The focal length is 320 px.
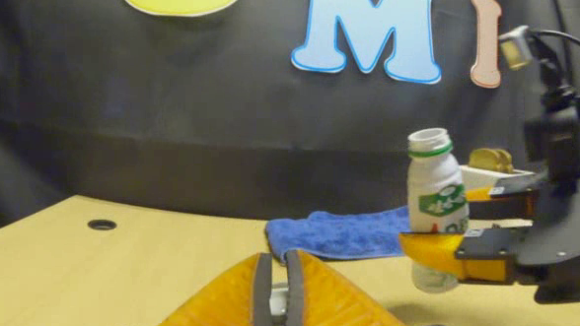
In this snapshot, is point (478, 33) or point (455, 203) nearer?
point (455, 203)

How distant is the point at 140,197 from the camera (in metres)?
0.669

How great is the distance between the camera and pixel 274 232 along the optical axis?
22.86 inches

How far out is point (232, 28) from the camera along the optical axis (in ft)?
1.938

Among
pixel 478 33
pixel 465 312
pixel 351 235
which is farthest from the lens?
pixel 478 33

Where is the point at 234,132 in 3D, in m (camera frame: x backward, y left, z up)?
(-0.644, 0.114, 0.070)

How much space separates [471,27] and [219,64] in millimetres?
664

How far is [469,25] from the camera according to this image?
0.676m

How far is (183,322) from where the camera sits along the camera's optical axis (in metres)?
0.081

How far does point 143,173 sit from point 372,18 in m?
0.643

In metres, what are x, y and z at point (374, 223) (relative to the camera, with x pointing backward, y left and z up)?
(-0.659, -0.179, -0.150)

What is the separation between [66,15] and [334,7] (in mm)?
605

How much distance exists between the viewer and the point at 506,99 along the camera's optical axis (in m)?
0.746

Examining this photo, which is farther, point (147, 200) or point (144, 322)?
point (147, 200)

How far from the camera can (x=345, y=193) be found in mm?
719

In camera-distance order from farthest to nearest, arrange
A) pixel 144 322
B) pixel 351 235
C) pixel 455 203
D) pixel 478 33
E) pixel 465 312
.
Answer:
pixel 478 33 → pixel 351 235 → pixel 465 312 → pixel 144 322 → pixel 455 203

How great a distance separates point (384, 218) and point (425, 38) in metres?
0.484

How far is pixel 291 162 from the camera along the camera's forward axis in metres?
0.678

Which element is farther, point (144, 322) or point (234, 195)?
point (234, 195)

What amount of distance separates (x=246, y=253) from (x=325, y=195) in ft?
0.829

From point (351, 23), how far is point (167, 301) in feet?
2.226

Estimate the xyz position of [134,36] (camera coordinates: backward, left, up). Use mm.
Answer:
(-554, 323, 285)

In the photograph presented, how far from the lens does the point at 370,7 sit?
62.2 cm
